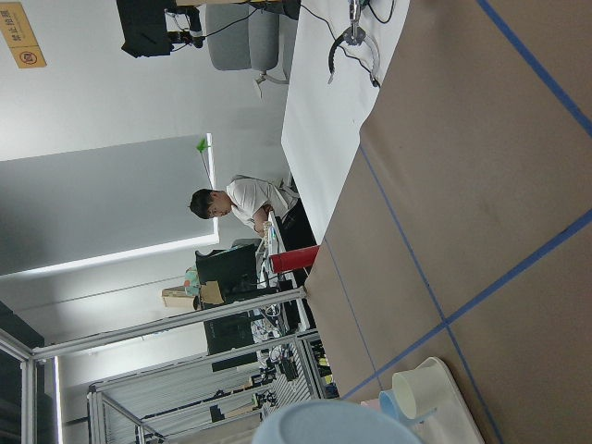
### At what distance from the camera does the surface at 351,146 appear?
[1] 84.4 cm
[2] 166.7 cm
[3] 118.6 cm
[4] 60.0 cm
[3] 118.6 cm

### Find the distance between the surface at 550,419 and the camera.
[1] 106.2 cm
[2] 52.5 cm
[2] 52.5 cm

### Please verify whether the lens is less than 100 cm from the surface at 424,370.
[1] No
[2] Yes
[2] Yes

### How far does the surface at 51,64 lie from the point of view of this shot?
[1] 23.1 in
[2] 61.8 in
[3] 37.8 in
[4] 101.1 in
[4] 101.1 in

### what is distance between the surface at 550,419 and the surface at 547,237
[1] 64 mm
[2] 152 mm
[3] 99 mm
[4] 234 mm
[4] 234 mm

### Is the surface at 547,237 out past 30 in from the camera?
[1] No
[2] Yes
[1] No

